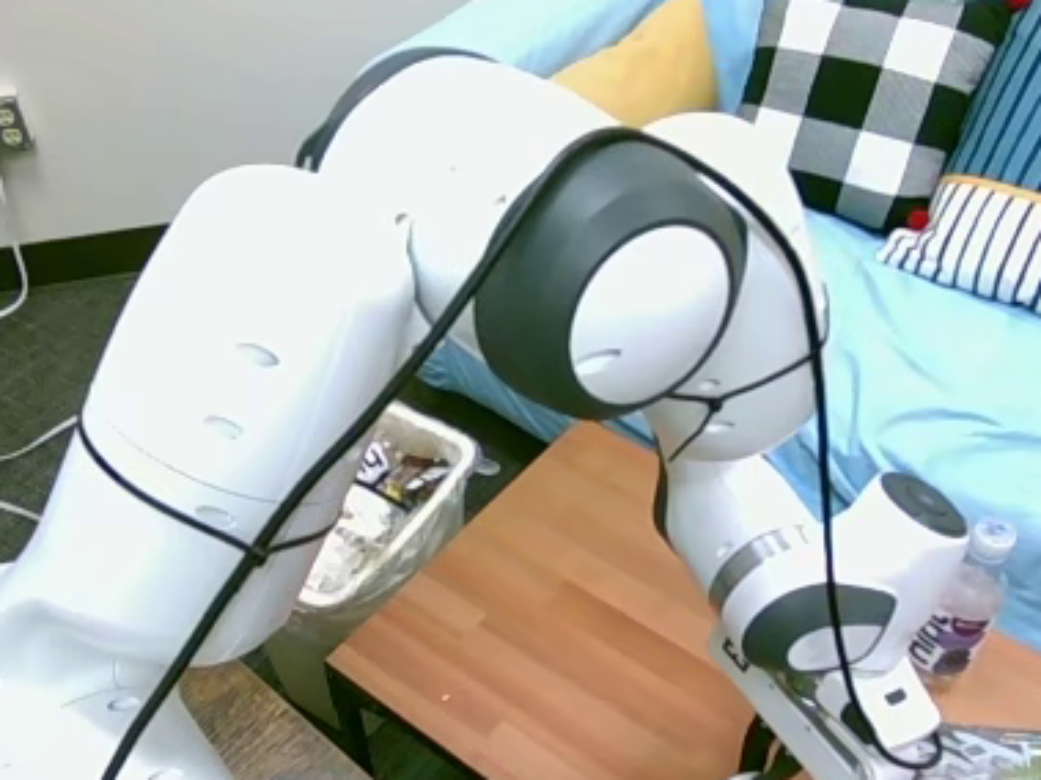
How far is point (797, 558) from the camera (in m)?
0.69
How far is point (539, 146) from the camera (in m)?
0.38
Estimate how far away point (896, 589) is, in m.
0.71
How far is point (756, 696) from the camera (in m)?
0.88
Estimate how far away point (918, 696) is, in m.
0.79
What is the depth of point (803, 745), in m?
0.84
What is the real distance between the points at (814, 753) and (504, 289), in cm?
59.8
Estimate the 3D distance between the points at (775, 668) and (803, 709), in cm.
14.7
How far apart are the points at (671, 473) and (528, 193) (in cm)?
40.3
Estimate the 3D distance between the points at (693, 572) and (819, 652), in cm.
10.1
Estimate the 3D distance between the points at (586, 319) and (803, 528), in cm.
40.4
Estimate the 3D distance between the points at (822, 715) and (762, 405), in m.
0.39
